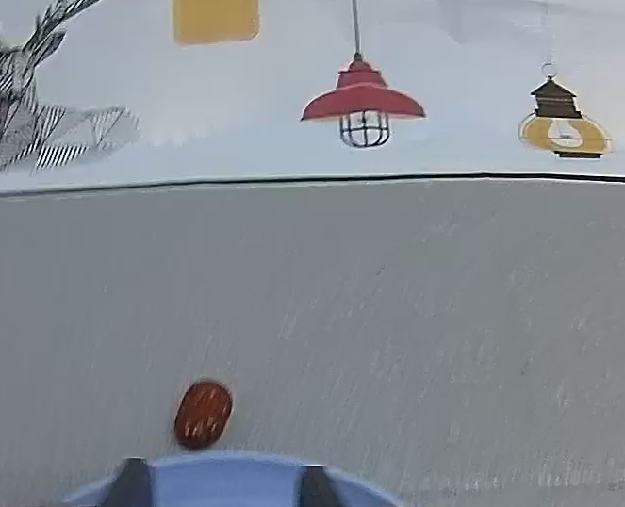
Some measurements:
What's the distance to the point at <427, 17> from the camera position, in m? About 0.474 meters
What's the distance to the point at <263, 52> from the camera position, in m? About 0.478 meters
What's the distance to the point at <246, 158> from the camera position, in m? About 0.445 meters
